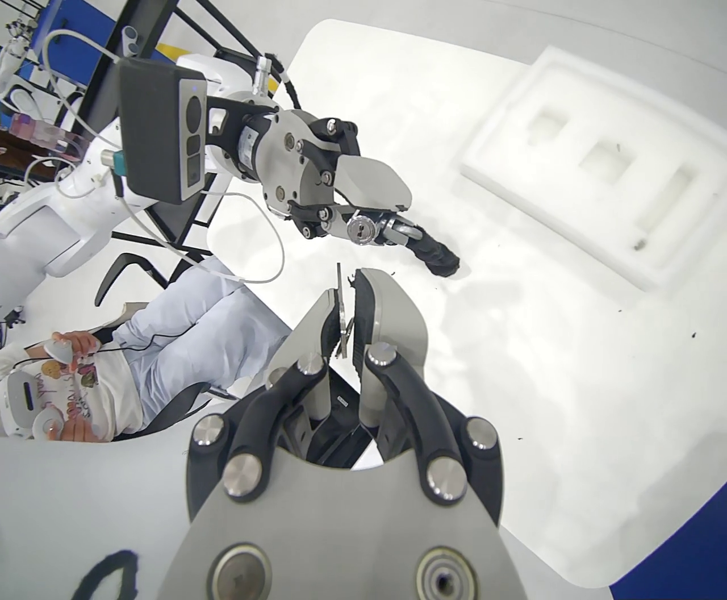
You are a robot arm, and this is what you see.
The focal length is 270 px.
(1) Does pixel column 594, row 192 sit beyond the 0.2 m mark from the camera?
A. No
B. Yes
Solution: B. Yes
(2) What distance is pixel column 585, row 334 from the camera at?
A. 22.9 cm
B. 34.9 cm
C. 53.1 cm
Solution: B. 34.9 cm
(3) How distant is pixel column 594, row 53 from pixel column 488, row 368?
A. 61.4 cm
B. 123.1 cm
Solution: B. 123.1 cm
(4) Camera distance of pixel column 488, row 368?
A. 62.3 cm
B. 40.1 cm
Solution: B. 40.1 cm
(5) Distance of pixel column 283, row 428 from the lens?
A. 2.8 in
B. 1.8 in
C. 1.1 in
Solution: A. 2.8 in
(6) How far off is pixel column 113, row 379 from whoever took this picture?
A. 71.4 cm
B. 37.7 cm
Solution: A. 71.4 cm
